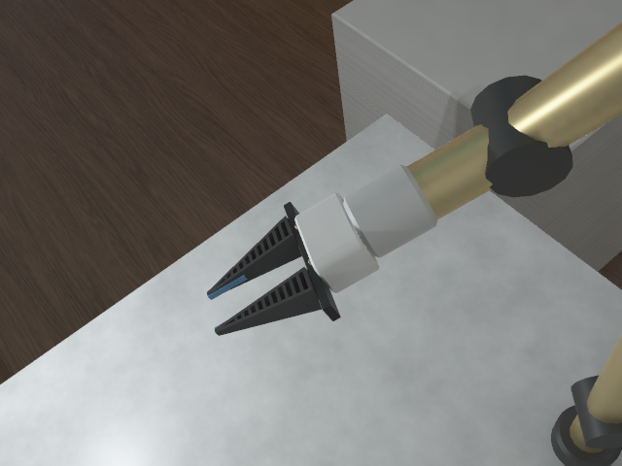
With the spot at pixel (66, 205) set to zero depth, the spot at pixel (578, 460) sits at -1.48 m.
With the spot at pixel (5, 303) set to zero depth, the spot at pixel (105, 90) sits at 0.48 m.
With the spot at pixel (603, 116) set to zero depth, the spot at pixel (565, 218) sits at 0.94 m.
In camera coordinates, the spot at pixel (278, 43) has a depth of 2.49 m.
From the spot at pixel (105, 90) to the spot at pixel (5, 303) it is 0.90 m.
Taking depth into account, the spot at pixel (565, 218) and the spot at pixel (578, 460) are 0.68 m apart.
